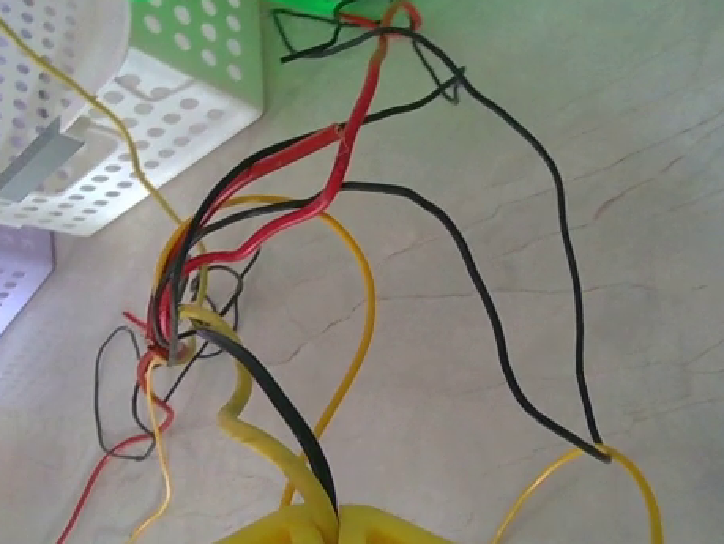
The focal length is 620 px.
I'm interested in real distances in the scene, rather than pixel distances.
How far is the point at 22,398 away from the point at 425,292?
1.219 feet

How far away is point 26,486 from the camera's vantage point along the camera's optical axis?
420mm

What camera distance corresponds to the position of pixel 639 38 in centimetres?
19.9

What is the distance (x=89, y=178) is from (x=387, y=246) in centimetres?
19.0

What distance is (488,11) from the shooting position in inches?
9.41

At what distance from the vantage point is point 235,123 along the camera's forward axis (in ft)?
1.039

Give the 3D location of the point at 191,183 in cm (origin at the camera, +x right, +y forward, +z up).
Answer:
(-9.7, 35.1, 5.0)

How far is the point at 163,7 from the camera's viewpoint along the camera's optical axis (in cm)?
27.1

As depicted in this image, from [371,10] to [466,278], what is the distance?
0.448 ft

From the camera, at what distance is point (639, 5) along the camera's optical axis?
0.201 m

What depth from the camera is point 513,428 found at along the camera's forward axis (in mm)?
197

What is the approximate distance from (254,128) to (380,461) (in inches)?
7.20

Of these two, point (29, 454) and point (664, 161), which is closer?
point (664, 161)

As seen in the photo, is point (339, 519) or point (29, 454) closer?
point (339, 519)

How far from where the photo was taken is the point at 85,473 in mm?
367

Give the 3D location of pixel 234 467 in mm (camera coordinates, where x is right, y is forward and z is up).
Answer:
(-59, 279, -91)

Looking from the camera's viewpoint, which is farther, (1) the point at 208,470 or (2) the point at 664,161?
(1) the point at 208,470

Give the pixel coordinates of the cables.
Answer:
(275, 398)
